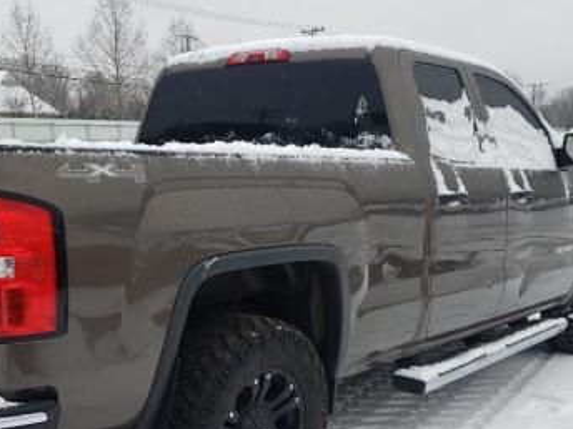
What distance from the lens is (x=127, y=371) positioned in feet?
7.33

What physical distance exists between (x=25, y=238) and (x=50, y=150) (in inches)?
10.5

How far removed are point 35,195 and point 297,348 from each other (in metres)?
1.24

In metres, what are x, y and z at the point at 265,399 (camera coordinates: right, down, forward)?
(-0.08, 0.69, 2.79)

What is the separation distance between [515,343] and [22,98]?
60478 millimetres

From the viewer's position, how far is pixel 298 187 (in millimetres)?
2867

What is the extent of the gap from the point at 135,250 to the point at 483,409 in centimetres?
287

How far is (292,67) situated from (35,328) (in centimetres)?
227

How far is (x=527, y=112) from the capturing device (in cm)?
501

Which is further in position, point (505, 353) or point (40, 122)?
point (40, 122)

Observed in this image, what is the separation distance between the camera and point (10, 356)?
1.97 m

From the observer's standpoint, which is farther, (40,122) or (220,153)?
(40,122)

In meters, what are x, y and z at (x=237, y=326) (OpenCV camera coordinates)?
(-0.18, 0.40, 2.69)

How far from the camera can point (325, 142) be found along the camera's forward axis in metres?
3.74

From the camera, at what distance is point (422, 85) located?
3905 mm

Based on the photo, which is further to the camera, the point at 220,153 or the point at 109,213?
the point at 220,153

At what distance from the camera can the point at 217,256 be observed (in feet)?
8.19

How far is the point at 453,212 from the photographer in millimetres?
3791

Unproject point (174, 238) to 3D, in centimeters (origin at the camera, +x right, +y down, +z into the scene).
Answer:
(-35, 7, 234)

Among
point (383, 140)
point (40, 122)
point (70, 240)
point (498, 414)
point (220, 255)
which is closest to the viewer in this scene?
point (70, 240)

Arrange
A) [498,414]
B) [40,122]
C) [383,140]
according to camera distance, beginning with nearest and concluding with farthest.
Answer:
[383,140] → [498,414] → [40,122]

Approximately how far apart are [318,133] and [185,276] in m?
1.58

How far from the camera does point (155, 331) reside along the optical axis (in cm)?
230
